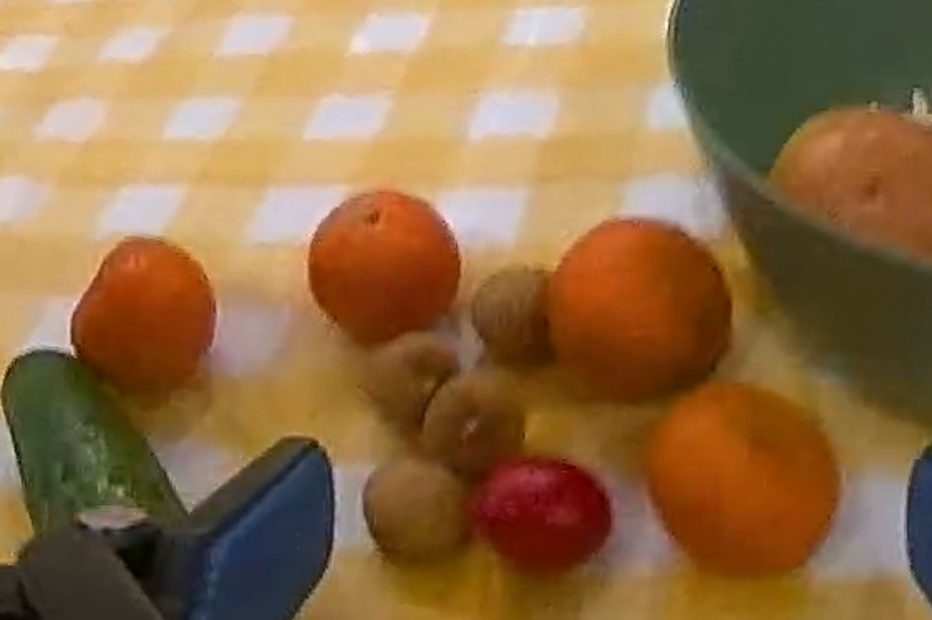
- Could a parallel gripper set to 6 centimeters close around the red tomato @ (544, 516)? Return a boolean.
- true
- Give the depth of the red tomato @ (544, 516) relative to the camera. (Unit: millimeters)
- 277 millimeters
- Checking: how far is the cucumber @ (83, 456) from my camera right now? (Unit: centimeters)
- 28.3 centimeters
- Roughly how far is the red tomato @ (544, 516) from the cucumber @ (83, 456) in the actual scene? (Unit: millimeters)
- 116 millimeters
